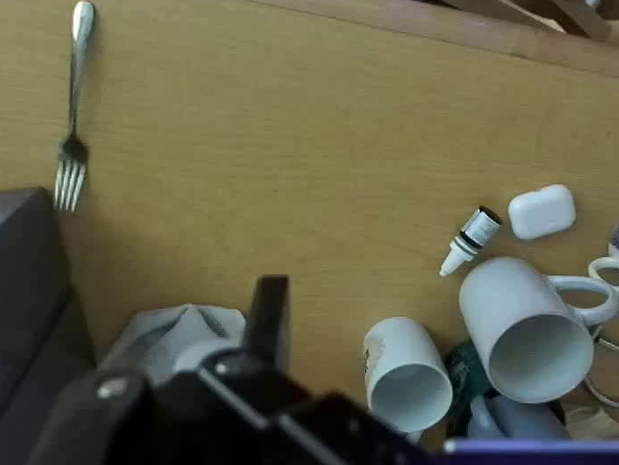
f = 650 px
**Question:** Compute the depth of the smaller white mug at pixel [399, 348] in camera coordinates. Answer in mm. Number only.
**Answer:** 590

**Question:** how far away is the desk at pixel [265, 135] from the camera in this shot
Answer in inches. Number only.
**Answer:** 21.5

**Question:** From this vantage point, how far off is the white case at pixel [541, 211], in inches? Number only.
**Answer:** 22.6

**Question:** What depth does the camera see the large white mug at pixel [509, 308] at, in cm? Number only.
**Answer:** 52.6

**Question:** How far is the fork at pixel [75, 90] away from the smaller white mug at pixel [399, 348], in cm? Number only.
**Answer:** 34.8

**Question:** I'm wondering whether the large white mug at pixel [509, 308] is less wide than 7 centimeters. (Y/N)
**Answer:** N

